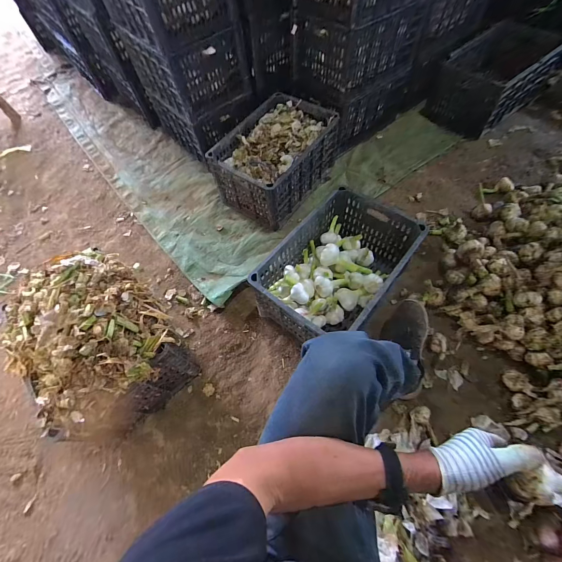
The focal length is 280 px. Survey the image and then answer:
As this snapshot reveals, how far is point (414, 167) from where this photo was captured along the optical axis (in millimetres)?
1297

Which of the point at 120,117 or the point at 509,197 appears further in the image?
the point at 120,117

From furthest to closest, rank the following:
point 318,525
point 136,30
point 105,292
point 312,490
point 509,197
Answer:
point 509,197 > point 136,30 > point 105,292 > point 318,525 > point 312,490

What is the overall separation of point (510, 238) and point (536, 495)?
919 mm

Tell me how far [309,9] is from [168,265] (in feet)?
3.39

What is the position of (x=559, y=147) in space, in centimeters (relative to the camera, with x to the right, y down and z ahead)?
(128.8, -61.7, 129.8)

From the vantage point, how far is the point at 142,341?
0.67 metres

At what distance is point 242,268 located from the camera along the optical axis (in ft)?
3.29

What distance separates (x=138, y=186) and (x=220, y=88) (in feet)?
1.86

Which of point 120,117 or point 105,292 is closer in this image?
point 105,292

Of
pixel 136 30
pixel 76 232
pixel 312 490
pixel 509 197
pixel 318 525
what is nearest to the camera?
pixel 312 490

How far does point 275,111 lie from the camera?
3.790ft

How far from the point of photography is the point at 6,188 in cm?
142.2

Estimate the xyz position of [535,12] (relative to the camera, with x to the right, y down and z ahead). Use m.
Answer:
(1.059, -1.118, 1.171)

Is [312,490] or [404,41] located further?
[404,41]

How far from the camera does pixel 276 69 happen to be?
1.14 metres

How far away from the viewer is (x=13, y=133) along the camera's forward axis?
167.3 centimetres

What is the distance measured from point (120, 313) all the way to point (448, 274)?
1.00 metres

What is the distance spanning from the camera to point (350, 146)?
1.35m

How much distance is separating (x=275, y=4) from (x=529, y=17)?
3.525 ft

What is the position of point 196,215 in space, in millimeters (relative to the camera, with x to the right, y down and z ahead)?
(-356, -275, 1180)

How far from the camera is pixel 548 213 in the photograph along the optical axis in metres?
0.94

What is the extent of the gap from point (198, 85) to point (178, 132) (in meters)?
0.33
